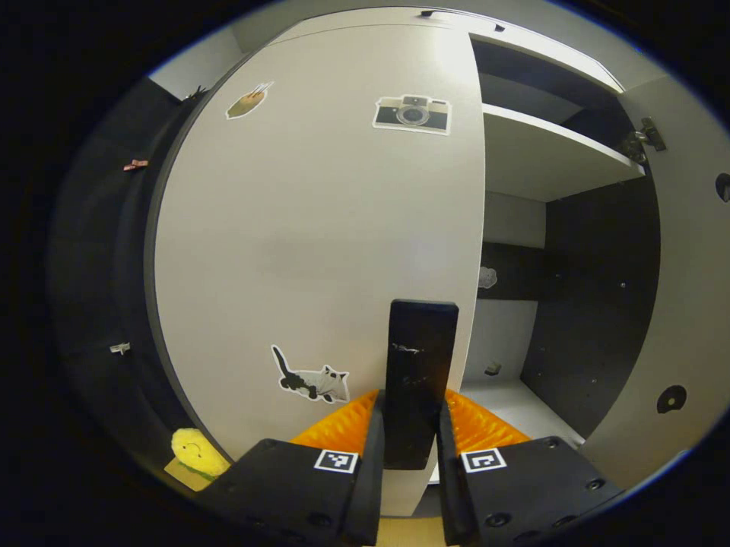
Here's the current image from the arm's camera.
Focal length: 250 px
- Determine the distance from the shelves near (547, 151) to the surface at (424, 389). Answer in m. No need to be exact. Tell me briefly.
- The shelves near (547, 151) and the surface at (424, 389) are 0.29 m apart.
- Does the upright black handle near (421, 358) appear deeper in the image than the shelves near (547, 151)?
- no
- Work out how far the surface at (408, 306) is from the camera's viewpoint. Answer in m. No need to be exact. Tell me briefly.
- The surface at (408, 306) appears at a camera distance of 0.10 m.
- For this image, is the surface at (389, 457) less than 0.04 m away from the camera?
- no
